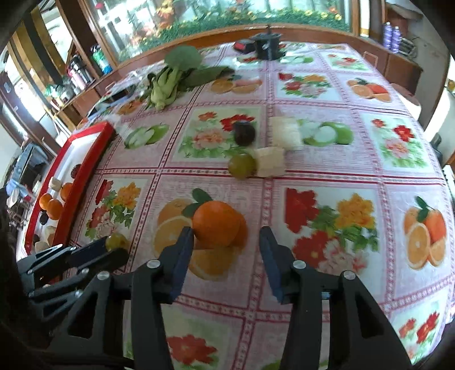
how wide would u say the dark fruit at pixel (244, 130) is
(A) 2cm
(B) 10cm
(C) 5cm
A
